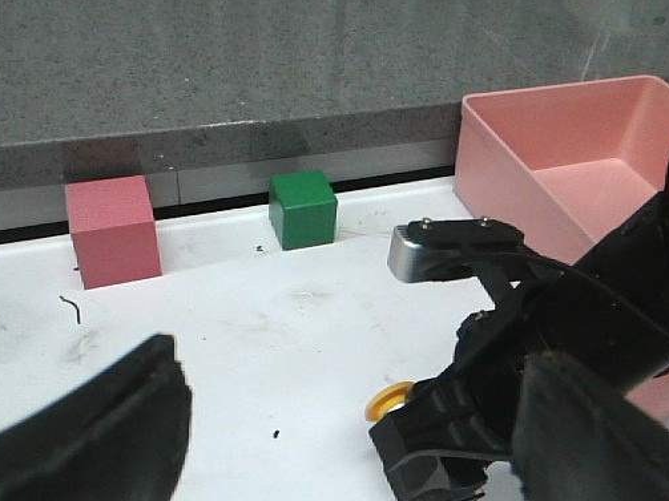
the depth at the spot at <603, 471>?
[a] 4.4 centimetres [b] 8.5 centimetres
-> b
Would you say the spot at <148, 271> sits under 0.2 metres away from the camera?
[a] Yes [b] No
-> b
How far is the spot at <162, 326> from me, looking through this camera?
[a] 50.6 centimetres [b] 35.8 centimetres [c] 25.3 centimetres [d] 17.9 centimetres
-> a
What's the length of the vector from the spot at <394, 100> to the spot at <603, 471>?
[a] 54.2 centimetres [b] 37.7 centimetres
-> a
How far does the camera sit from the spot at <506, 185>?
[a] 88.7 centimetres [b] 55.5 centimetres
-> b
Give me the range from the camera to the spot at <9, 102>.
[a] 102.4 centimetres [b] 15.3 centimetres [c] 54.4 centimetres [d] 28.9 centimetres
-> c
